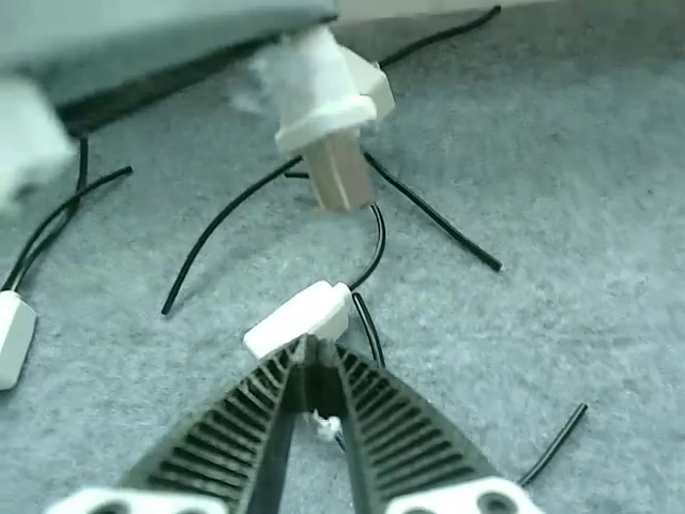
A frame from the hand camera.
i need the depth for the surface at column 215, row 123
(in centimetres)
The surface at column 215, row 123 sits 37.3 cm from the camera.
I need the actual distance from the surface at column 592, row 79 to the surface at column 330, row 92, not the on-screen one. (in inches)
The actual distance between the surface at column 592, row 79 and the surface at column 330, row 92 is close to 11.4 in.
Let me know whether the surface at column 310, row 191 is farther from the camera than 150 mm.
Yes
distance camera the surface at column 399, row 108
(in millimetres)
In this image, the depth of the surface at column 399, row 108 is roughly 348 mm.
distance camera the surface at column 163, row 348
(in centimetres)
The z-distance from the camera to the surface at column 163, row 348 is 26.1 cm.
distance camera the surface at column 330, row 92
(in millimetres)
Looking through the camera, the surface at column 330, row 92 is about 112 mm away.
